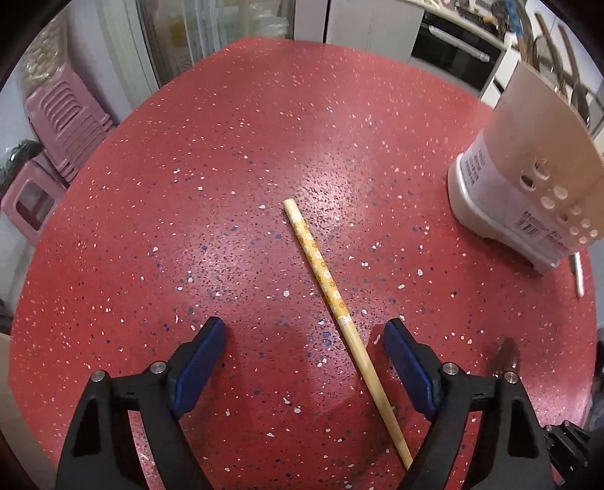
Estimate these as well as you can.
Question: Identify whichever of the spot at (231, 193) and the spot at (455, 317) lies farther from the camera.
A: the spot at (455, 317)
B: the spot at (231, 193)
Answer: B

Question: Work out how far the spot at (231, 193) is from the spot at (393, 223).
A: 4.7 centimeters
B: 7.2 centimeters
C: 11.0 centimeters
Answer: C

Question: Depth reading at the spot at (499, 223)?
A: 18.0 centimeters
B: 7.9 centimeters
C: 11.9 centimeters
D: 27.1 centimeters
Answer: C

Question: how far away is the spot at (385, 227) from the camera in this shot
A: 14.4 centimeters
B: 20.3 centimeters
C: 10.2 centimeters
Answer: A

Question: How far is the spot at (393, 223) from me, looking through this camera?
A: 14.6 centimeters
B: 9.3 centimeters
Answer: A

